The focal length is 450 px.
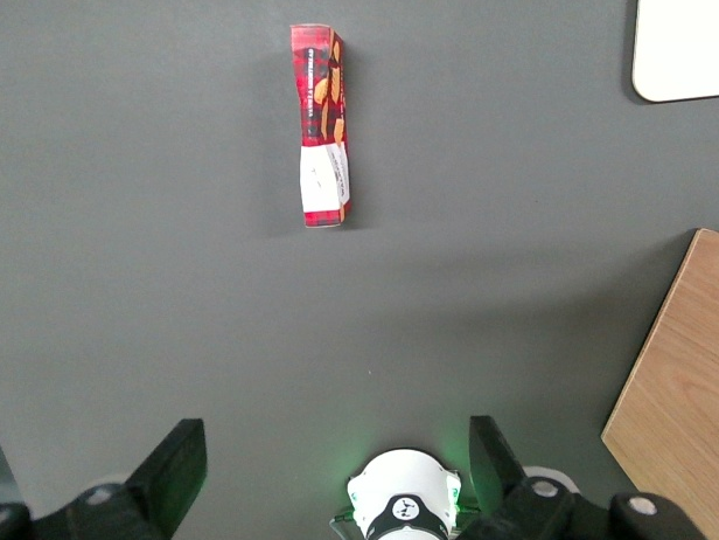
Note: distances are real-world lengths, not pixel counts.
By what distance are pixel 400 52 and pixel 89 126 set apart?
411mm

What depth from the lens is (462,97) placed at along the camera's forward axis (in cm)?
56.4

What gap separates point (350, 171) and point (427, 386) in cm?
34.1

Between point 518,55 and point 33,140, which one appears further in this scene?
point 33,140

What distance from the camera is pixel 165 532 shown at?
11.8cm

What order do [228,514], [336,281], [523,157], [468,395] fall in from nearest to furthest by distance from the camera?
[523,157], [336,281], [468,395], [228,514]

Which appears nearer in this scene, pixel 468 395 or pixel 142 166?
pixel 142 166

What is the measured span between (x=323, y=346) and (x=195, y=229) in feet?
0.809

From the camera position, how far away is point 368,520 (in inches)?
25.98

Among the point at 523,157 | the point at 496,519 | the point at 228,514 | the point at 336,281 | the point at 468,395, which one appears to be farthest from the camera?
the point at 228,514

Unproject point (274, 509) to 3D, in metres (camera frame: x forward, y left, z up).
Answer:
(0.771, 0.145, -0.410)

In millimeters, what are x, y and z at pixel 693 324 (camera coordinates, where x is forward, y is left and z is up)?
(563, -424, -69)

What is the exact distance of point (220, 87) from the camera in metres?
0.572

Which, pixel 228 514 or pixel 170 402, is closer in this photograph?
pixel 170 402

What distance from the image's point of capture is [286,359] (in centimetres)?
68.3

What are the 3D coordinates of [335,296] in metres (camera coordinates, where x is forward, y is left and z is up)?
(0.650, 0.034, -0.038)

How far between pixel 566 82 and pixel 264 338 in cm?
53.2

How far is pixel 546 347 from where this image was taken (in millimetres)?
662

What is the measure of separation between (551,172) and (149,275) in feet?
1.872

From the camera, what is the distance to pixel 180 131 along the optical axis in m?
0.590

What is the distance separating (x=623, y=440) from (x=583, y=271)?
253mm

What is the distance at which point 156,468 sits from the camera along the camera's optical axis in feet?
0.386

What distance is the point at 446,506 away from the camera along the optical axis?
672 mm
